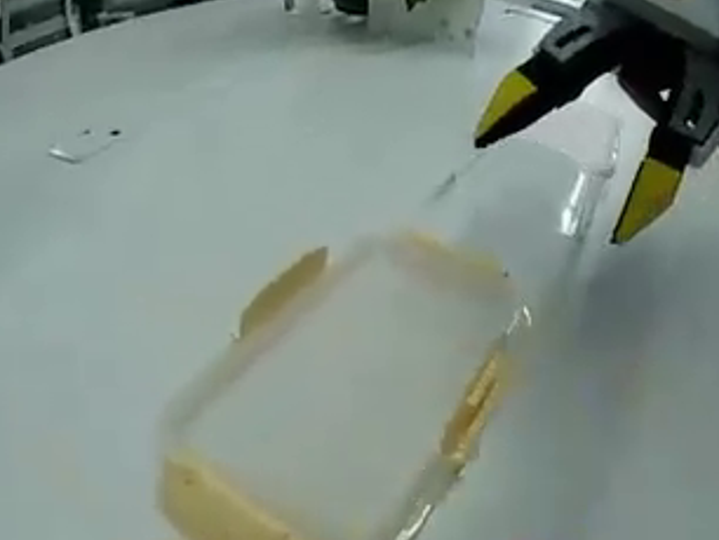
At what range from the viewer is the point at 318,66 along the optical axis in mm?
598

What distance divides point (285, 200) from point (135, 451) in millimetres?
199

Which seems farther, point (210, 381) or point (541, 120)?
point (541, 120)

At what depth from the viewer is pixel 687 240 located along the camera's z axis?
0.358 metres

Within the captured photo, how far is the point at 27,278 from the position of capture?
25.4cm

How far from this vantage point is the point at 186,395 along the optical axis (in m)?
0.202

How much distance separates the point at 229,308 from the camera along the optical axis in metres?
0.246

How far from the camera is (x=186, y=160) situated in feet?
1.220

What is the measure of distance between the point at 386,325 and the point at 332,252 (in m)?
0.065

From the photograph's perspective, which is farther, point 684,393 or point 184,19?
point 184,19

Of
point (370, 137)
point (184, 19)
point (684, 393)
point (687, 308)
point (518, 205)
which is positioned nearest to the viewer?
point (684, 393)

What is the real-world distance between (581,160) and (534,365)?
0.969ft

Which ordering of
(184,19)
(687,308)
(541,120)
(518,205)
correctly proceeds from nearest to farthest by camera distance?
(687,308), (518,205), (541,120), (184,19)

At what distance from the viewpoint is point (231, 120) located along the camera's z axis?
0.439 meters

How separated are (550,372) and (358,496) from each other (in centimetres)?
11.8

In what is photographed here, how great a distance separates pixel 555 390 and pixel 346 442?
106mm

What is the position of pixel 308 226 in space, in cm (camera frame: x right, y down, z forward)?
(-3.1, -2.7, 30.8)

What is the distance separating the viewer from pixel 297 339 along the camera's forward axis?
23.3cm

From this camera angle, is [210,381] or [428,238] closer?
[210,381]

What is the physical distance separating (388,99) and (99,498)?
464 millimetres

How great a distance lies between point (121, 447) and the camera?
178 millimetres

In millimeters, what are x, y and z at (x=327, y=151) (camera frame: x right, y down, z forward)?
(-25, -97, 396)

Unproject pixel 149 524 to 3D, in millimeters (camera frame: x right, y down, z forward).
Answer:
(-78, 92, 153)
